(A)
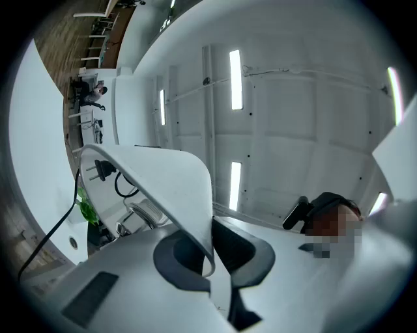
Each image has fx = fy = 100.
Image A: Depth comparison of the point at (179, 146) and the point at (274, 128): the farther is the point at (179, 146).
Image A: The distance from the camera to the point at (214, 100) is 2.52 meters.
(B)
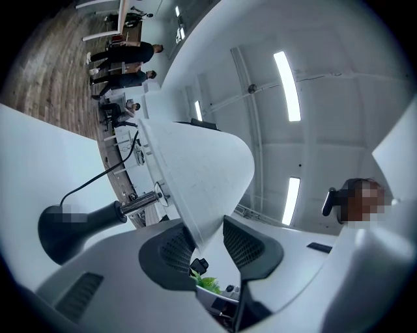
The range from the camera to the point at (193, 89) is 3.41 meters.
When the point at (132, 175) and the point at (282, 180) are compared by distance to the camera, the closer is the point at (282, 180).
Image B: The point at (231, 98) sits 2.55 meters from the camera.
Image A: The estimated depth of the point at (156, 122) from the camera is 3.71 meters.
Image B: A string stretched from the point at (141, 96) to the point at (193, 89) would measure 2.14 meters.
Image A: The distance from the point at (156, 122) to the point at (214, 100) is 2.70 meters.
